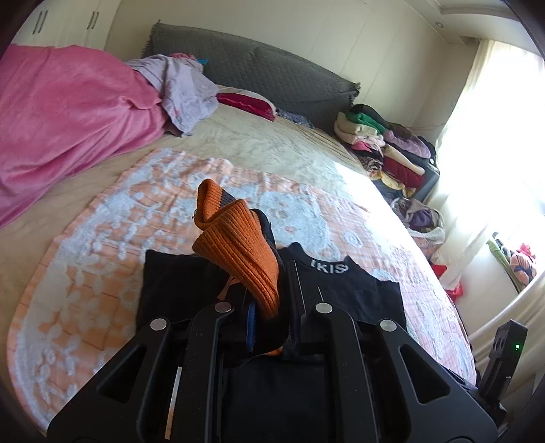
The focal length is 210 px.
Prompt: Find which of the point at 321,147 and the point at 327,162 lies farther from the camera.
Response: point at 321,147

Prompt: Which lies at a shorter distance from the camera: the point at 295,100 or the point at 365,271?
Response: point at 365,271

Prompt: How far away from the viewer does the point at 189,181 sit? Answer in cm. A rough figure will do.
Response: 44

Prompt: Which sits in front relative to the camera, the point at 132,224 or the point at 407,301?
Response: point at 132,224

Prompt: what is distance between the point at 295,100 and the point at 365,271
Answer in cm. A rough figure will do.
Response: 178

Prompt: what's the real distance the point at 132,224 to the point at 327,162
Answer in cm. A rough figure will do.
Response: 95

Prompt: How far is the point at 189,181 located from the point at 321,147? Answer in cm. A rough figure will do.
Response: 103

